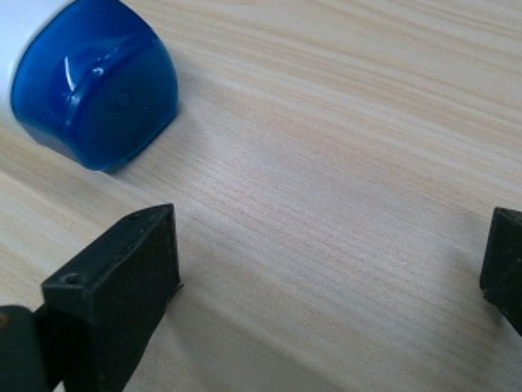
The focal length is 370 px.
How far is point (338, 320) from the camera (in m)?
0.10
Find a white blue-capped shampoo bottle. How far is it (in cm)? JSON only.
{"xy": [53, 59], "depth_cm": 9.3}
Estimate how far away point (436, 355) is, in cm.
9.2
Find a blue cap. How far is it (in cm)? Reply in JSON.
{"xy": [93, 97], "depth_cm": 9.3}
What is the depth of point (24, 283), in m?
0.10
